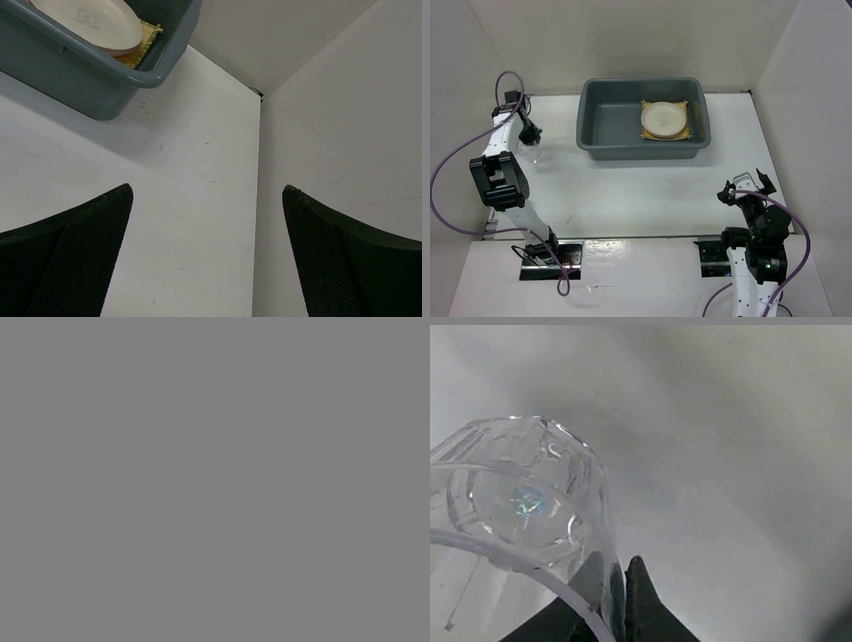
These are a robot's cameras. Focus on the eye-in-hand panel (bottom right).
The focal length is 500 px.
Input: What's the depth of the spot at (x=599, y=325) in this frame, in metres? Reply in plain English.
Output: Relative to the camera, the spot at (x=599, y=325) sits at a depth of 0.232 metres.
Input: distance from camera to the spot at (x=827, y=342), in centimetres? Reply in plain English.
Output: Measured from the camera, the spot at (x=827, y=342) is 24.7 centimetres away.
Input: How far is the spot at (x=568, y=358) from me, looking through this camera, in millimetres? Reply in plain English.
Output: The z-distance from the camera to the spot at (x=568, y=358) is 236 millimetres.
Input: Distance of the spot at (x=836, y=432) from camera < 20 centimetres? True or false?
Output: False.
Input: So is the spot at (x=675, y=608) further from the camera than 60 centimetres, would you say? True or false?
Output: False.
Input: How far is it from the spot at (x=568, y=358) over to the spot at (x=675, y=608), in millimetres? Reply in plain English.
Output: The spot at (x=675, y=608) lies at a distance from the spot at (x=568, y=358) of about 156 millimetres.
